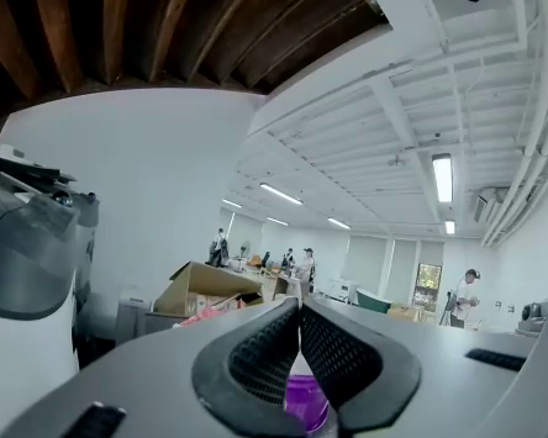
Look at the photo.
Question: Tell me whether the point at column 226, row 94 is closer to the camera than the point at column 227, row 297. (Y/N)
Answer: N

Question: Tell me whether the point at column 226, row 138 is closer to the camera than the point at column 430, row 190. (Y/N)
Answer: Y

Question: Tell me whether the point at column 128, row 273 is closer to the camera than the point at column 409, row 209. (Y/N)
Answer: Y

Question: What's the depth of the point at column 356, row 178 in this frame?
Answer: It's about 2.98 m away.

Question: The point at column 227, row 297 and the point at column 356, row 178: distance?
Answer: My estimate is 2.81 m.

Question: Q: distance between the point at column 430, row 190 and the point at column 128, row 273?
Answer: My estimate is 3.60 m.

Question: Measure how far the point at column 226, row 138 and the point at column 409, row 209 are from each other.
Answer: 3.84 m or so.

